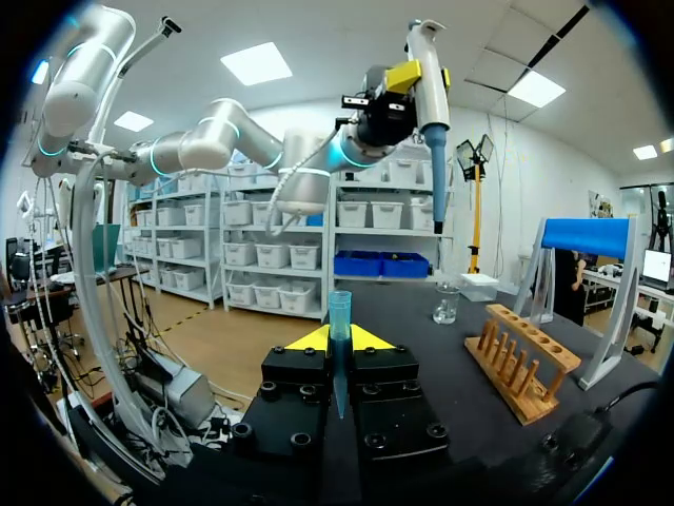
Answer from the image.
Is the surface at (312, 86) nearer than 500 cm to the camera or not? yes
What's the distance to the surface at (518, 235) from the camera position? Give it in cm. 220.4 cm or so.
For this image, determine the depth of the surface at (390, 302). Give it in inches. Somewhere near 25.7 in.
